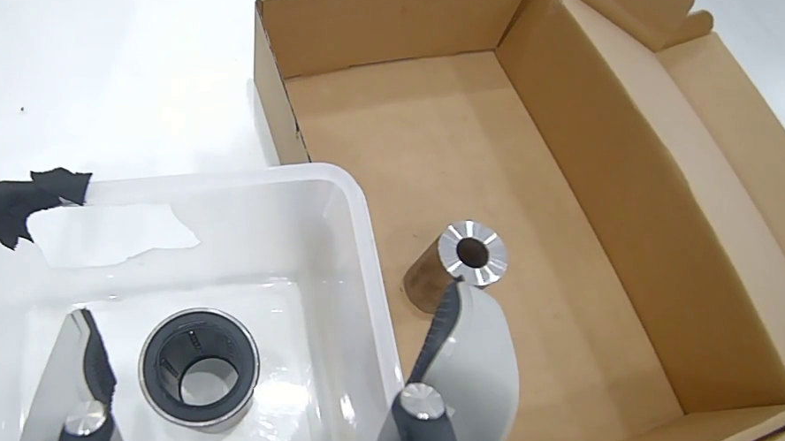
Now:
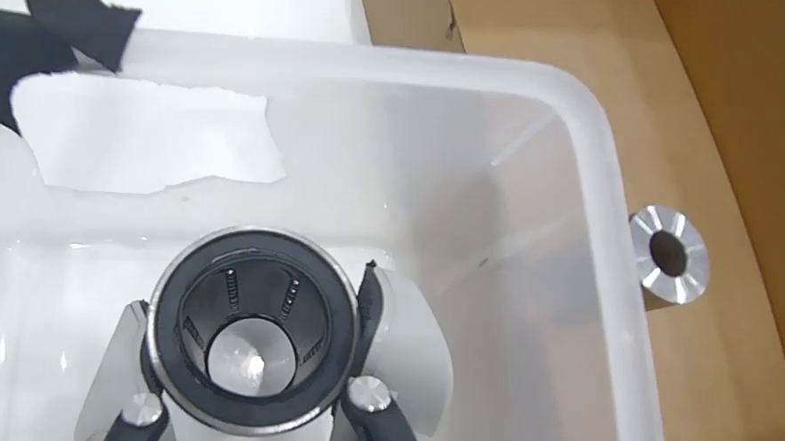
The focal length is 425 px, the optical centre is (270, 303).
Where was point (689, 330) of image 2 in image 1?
[539, 302]
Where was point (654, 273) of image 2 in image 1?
[462, 268]
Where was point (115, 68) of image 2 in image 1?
[82, 202]
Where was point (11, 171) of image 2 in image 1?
[27, 262]
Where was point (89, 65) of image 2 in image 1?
[68, 203]
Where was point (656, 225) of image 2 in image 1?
[457, 236]
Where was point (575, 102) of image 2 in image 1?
[345, 179]
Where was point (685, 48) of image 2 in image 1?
[520, 89]
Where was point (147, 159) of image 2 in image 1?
[118, 239]
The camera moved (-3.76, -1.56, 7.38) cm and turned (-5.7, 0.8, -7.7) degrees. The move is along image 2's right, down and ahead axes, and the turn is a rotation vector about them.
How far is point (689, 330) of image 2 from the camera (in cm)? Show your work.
Match in image 1: (539, 302)
Lens distortion: too large to triangulate
Estimated depth ≈ 19.3 cm
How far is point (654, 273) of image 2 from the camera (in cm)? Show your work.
Match in image 1: (462, 268)
Lens distortion: too large to triangulate
Estimated depth ≈ 14.2 cm
